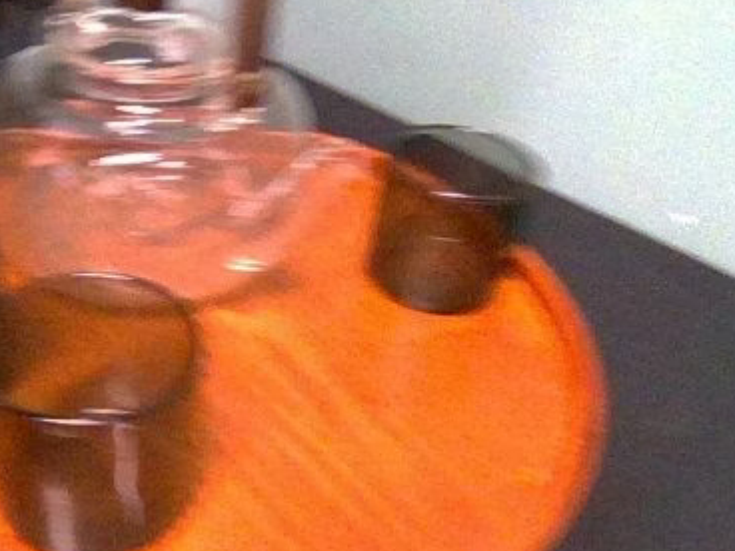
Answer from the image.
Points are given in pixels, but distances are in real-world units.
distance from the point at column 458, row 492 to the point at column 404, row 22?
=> Around 35.6 cm
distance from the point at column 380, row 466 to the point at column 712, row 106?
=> Around 28.2 cm
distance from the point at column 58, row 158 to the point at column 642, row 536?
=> Around 24.9 cm
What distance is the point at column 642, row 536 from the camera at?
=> Around 27.6 cm
